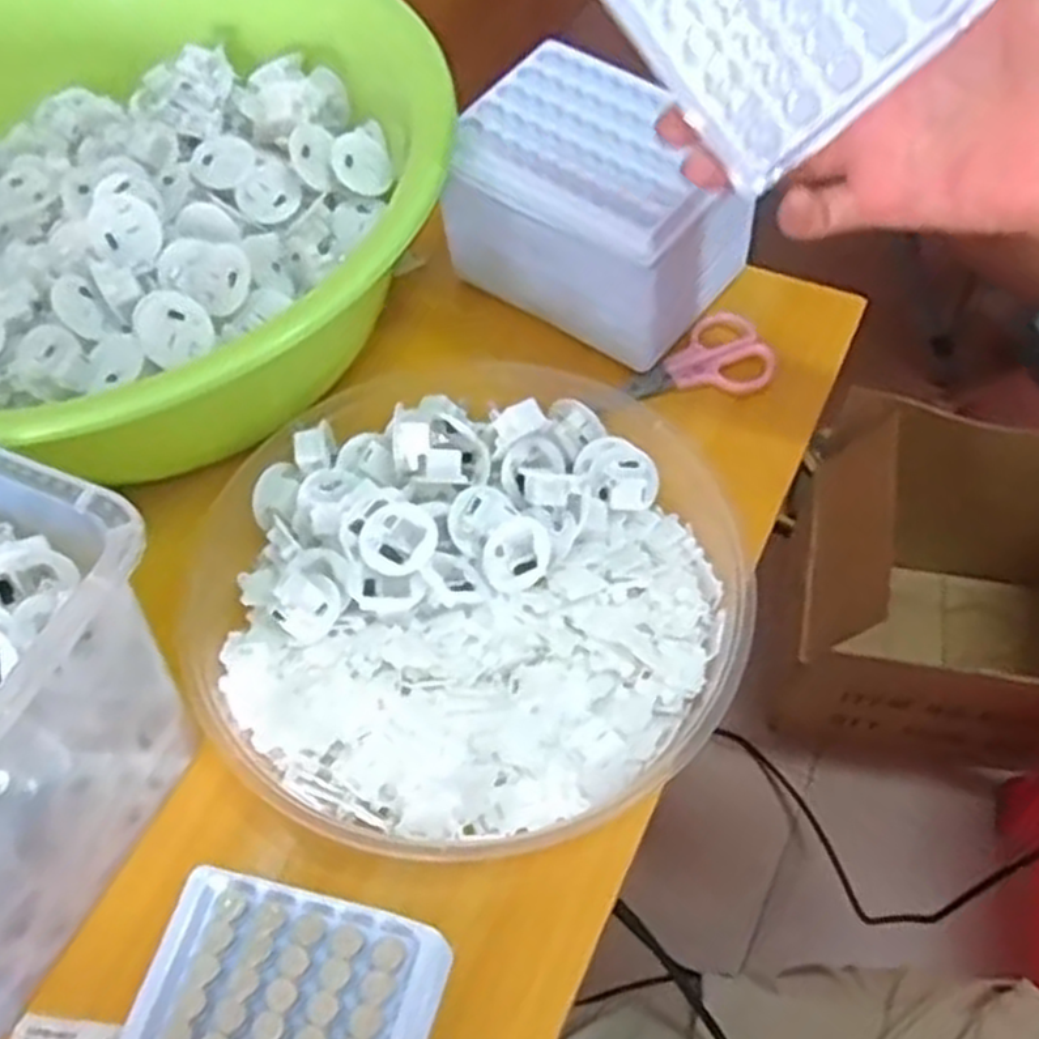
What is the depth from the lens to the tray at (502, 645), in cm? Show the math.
Edges: (185, 611), (755, 611)
Actual size across the view: about 24.1 cm
Size in the image = 755 - 185 = 570 px
Focal length: about 990 px
Distance = focal length * actual size / size in the image = 990 * 24.1 / 570 = 41.9 cm
